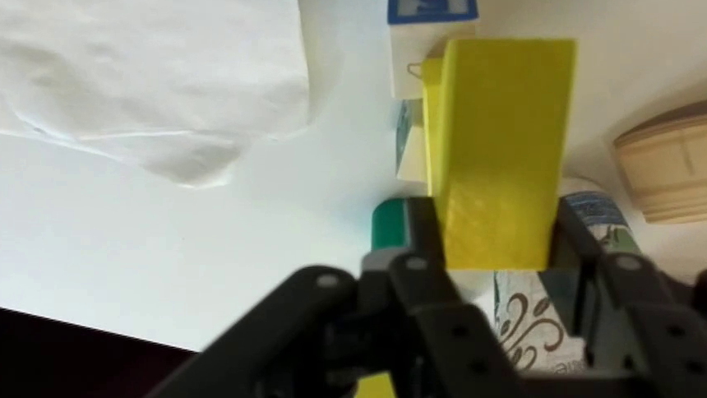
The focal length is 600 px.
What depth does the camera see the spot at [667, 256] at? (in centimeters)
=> 31.7
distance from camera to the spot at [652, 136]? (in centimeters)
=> 24.5
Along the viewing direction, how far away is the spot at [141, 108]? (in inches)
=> 10.0
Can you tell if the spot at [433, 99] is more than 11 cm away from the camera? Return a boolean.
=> true
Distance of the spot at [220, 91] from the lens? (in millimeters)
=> 244
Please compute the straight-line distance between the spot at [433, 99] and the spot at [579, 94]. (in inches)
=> 3.3
